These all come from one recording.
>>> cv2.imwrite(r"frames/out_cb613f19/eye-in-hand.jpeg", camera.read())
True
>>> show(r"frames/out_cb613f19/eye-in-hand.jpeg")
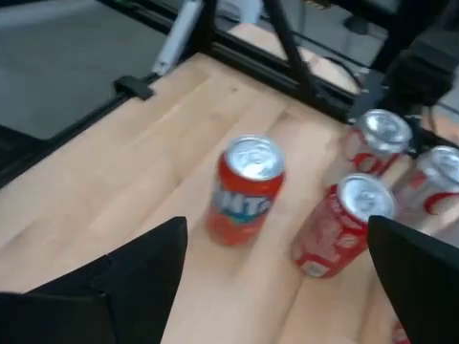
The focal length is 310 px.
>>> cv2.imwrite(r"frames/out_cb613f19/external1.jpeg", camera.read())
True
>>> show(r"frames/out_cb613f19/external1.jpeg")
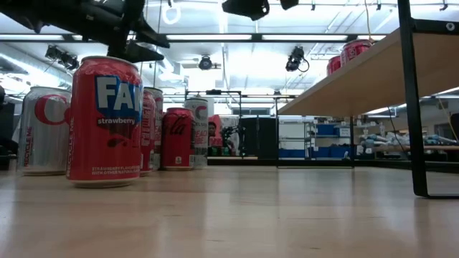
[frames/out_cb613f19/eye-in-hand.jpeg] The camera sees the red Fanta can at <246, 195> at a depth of 27cm.
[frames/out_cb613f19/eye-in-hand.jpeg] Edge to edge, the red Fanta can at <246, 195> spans 6cm.
